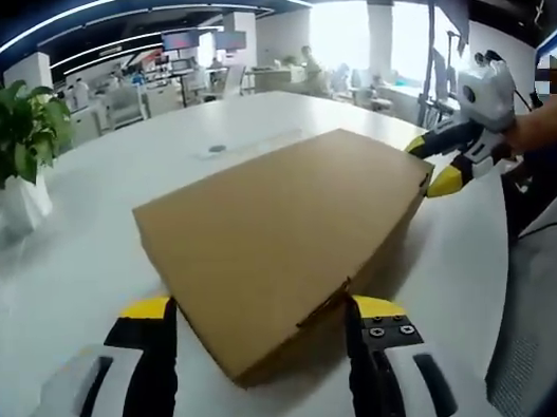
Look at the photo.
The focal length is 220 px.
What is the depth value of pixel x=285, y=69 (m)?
Depth: 3.370 metres.
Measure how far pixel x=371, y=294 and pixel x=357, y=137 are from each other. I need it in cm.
Roughly 19.3 centimetres.
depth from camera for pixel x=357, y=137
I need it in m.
Close to 0.272 metres.
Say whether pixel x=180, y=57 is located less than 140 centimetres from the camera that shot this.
No
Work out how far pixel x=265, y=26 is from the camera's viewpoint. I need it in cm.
Looks like 485.1 centimetres.
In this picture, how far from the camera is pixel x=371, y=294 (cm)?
Maybe 20.2 centimetres.
